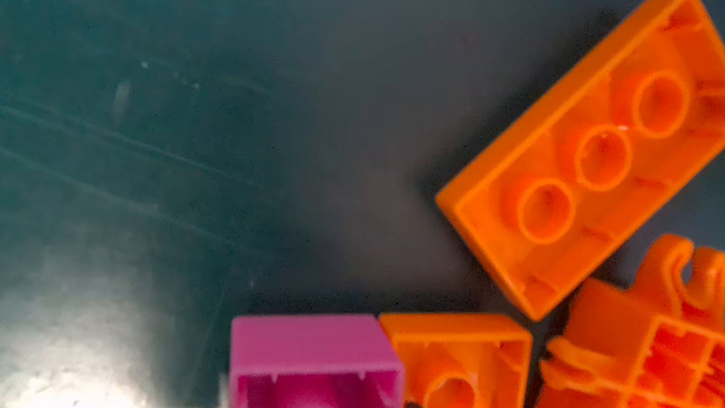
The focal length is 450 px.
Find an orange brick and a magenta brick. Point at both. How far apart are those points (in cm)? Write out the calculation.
Orange brick: pixel (556, 194), depth ≈ 9.5 cm
Magenta brick: pixel (316, 369), depth ≈ 8.1 cm
Offset across the image ≈ 5.9 cm
Depth offset = 9.5 - 8.1 = 1.4 cm
Straight-line distance = √(offset across the image² + depth offset²) = √(5.9² + 1.4²) = 6.1 cm
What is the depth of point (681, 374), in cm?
9.6
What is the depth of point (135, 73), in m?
0.09
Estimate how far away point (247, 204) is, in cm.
9.8
